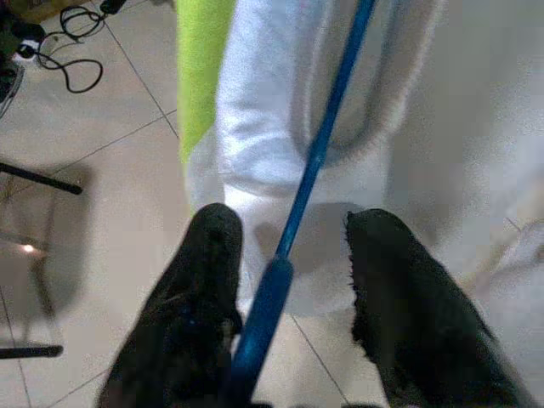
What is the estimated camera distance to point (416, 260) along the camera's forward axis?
72mm

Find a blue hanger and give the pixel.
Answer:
(319, 149)

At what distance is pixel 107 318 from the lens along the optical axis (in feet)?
2.718

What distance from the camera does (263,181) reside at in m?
0.112

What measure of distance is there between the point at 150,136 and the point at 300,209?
1.030 m

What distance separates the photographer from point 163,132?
1038 mm

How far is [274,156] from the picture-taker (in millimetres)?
109

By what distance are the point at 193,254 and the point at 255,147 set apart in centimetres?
4.5

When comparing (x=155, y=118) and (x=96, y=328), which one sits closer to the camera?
(x=96, y=328)

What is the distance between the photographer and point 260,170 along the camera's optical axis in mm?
110

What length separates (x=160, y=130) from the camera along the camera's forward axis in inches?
41.09

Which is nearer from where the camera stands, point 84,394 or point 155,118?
point 84,394

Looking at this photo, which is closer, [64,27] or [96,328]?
[96,328]

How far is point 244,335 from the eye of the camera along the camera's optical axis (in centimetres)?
6.8

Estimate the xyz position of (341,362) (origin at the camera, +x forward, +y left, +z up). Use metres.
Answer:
(0.729, -0.150, -0.346)

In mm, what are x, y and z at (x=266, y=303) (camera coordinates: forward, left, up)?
(74, 1, -22)

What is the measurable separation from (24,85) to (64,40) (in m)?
0.232

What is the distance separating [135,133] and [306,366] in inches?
32.15
